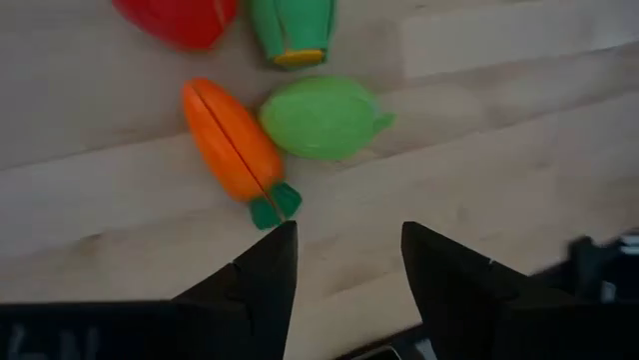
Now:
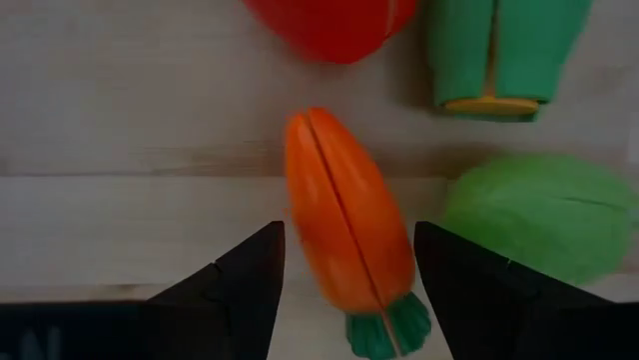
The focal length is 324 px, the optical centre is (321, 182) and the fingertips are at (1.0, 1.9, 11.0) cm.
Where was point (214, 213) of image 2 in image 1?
[145, 168]
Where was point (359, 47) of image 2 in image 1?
[210, 37]
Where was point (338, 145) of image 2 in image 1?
[217, 98]
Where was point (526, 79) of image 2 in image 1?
[306, 38]
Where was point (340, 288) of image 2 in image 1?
[238, 187]
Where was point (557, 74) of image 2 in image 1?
[325, 32]
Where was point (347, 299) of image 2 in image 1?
[244, 192]
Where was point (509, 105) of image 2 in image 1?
[303, 54]
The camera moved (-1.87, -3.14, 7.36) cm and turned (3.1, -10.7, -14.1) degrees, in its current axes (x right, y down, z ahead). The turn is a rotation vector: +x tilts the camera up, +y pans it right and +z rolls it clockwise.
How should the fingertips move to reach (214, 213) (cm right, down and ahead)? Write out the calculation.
Match in image 1: (145, 168)
Lens distortion: small
Without the rotation = (145, 168) rotated by (-3.1, 10.7, 14.1) degrees = (223, 154)
Parallax in y = 154 - 213 = -59 px
Pixels from centre = 154 - 182 = -28 px
Depth = (focal length × move down - pixels from centre × move ahead) / parallax = (324 × (-3.14) - (-28) × 7.36) / (-59) = (-1017.36 - (-206.08)) / (-59) = -811.28 / (-59) = 13.8 cm
Right of the camera = (x - centre x) × depth / focal length = (214 - 321) × 13.8 / 324 = -4.6 cm
Down from the camera = (y - centre y) × depth / focal length = (213 - 182) × 13.8 / 324 = 1.3 cm
Offset = (right, down, depth) - fingertips = (-4.6, 1.3, 13.8) - (1.0, 1.9, 11.0) = (-5.6, -0.6, 2.8) cm
Between the fingers? no
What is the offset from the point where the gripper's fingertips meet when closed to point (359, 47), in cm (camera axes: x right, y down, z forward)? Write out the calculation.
Match in image 1: (210, 37)
Lens distortion: small
Without the rotation = (210, 37) rotated by (-3.1, 10.7, 14.1) degrees = (309, 48)
Parallax in x = 309 - 359 = -50 px
Pixels from centre = 309 - 321 = -12 px
Depth = (focal length × move right - pixels from centre × move ahead) / parallax = (324 × (-1.87) - (-12) × 7.36) / (-50) = (-605.88 - (-88.32)) / (-50) = -517.56 / (-50) = 10.4 cm
Right of the camera = (x - centre x) × depth / focal length = (359 - 321) × 10.4 / 324 = 1.2 cm
Down from the camera = (y - centre y) × depth / focal length = (47 - 182) × 10.4 / 324 = -4.3 cm
Offset = (right, down, depth) - fingertips = (1.2, -4.3, 10.4) - (1.0, 1.9, 11.0) = (0.2, -6.2, -0.6) cm
Between the fingers? no
